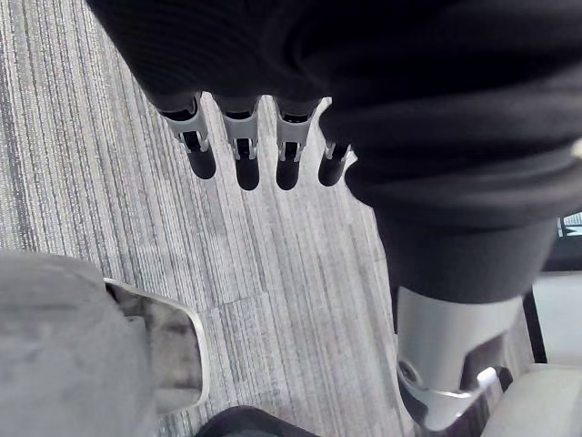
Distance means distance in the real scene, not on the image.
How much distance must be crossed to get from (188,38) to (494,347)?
108 millimetres

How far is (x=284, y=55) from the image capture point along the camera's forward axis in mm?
62

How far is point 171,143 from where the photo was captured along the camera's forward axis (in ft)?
1.262

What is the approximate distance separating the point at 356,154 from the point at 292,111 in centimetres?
5.8

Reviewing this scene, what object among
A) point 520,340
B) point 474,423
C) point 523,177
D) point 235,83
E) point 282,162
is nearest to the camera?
point 523,177

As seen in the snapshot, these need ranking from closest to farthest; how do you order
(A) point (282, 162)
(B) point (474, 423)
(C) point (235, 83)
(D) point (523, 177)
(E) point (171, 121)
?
1. (D) point (523, 177)
2. (C) point (235, 83)
3. (E) point (171, 121)
4. (A) point (282, 162)
5. (B) point (474, 423)

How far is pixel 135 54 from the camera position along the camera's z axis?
7.0cm

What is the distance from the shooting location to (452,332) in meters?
0.071

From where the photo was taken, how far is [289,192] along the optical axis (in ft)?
1.615

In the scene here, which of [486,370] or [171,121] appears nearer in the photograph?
[486,370]

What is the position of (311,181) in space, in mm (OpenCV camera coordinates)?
(25, -87, 526)

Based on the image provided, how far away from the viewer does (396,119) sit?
0.053 metres

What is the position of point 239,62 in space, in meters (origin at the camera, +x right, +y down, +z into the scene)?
(-0.015, -0.040, 0.068)

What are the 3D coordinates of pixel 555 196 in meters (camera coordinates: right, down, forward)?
(0.049, -0.006, 0.052)

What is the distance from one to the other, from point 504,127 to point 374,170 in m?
0.025

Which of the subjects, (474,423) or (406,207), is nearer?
(406,207)

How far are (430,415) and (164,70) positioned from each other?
13.0 centimetres

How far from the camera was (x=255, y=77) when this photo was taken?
0.074m

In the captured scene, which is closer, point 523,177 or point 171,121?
point 523,177

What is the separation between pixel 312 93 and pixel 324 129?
0.75 inches

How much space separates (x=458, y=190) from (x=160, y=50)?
0.246 ft

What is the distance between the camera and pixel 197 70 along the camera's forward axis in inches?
2.87

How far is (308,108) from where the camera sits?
0.112 meters
